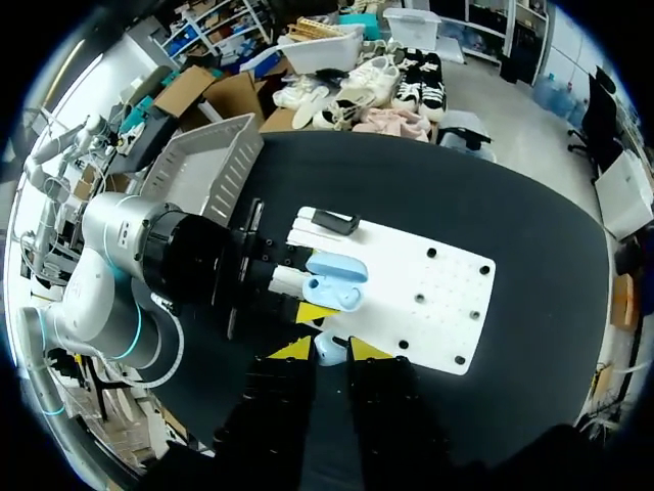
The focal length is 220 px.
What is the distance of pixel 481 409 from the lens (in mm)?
191

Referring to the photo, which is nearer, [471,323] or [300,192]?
[471,323]

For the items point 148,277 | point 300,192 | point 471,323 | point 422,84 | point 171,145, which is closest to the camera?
point 148,277

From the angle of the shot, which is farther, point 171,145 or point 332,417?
point 171,145

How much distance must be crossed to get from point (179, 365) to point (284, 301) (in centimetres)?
35.8

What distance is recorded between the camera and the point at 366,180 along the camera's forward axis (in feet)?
1.05

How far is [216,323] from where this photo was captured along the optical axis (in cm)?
32.0

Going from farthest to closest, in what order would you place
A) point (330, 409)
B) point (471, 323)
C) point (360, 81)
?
point (360, 81)
point (330, 409)
point (471, 323)

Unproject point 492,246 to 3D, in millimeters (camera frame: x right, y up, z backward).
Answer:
(231, 16, -248)

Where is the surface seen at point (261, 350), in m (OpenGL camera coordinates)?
(-0.106, -0.140, -0.290)

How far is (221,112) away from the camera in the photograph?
1116 mm

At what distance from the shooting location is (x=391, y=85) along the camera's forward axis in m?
0.63

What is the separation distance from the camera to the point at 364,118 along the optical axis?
61.8cm

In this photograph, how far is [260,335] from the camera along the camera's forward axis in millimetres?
296

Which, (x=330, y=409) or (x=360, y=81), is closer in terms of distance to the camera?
(x=330, y=409)

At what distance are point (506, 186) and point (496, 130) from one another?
5.016 ft

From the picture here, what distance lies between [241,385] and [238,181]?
36.1 centimetres

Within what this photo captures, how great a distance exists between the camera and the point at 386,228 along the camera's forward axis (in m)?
0.28

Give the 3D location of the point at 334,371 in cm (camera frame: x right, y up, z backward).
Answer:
(0.4, -15.4, -26.0)

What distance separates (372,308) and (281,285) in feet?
0.42

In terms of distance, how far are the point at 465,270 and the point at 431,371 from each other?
0.14m

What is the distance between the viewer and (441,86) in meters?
0.53

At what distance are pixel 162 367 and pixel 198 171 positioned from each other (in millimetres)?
489
